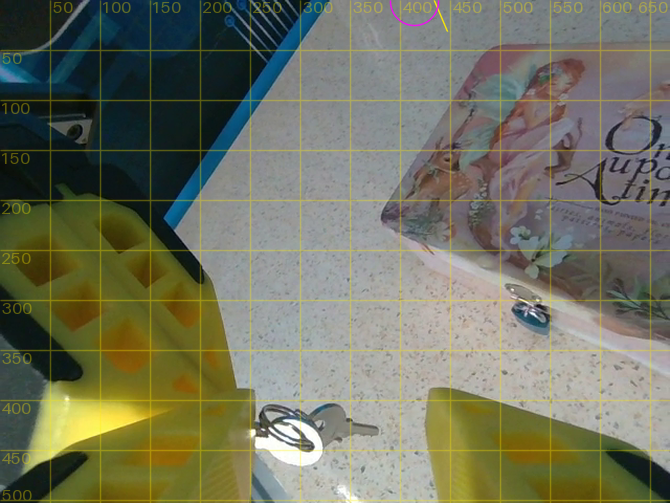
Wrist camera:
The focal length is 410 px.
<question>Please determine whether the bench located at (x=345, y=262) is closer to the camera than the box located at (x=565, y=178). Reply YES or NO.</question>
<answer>NO</answer>
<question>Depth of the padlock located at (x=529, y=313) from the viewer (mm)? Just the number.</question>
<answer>263</answer>
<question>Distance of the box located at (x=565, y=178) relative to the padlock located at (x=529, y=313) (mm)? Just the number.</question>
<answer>87</answer>
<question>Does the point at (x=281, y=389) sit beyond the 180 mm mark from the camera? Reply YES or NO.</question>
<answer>YES</answer>
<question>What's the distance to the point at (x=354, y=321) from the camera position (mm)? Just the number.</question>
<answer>399</answer>
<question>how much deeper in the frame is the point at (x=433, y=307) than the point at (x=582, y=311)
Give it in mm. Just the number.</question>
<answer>140</answer>
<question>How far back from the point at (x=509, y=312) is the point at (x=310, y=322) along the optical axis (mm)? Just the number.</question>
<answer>112</answer>
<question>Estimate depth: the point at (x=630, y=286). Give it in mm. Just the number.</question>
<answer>207</answer>
